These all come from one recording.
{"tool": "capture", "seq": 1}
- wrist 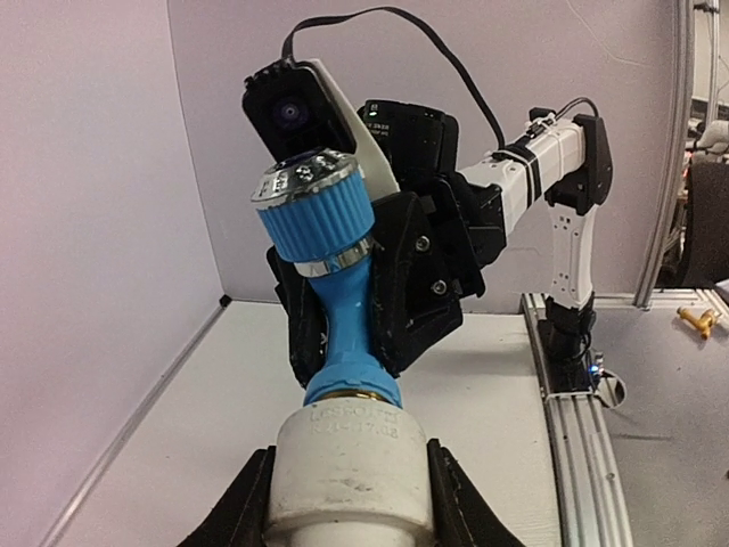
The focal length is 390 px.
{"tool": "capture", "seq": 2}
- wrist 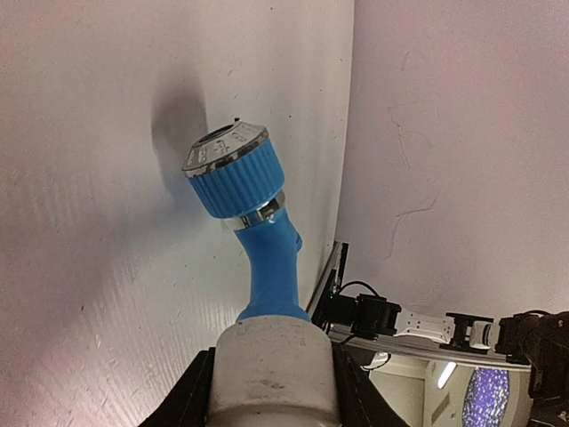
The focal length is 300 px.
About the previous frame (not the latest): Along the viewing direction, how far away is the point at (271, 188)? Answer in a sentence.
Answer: The z-distance from the camera to the point at (271, 188) is 0.117 metres.
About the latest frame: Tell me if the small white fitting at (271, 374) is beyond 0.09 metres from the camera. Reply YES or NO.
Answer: NO
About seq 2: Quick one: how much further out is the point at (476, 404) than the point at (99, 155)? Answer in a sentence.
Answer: With the point at (99, 155) set to zero depth, the point at (476, 404) sits at 2.311 metres.
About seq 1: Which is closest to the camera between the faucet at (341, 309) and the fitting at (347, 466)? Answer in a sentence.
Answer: Between the faucet at (341, 309) and the fitting at (347, 466), the lens is nearest to the fitting.
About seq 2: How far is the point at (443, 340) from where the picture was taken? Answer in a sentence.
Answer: Relative to the camera, the point at (443, 340) sits at a depth of 0.552 metres.
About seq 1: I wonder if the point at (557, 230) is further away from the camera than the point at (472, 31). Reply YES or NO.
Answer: NO
